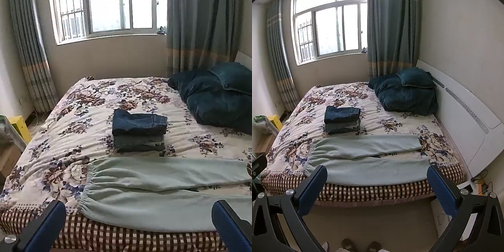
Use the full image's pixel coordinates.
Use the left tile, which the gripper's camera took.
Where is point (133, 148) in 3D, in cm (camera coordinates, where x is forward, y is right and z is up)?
(102.7, 4.5, -13.2)

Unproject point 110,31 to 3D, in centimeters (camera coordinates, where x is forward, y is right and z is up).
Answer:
(202.6, -21.3, 122.3)

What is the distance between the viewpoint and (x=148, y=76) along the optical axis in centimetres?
220.4

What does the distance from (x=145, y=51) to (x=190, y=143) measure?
4.604ft

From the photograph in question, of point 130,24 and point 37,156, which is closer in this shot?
point 37,156

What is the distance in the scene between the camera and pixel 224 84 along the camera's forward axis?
1202 mm

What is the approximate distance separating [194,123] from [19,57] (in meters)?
2.402

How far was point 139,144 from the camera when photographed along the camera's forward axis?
3.298ft

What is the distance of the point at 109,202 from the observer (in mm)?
784

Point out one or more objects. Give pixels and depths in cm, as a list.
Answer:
- bed (79,132): 125.3 cm

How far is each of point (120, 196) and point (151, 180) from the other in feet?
0.605

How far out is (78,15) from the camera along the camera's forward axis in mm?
1977

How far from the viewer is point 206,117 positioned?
1197 millimetres

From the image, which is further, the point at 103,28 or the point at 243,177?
the point at 103,28

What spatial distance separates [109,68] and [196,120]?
1.387m

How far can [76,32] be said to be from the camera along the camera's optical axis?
2136 millimetres

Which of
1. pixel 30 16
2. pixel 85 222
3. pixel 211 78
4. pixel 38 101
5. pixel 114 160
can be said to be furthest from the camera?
pixel 38 101

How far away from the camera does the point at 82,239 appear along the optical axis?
0.636 meters
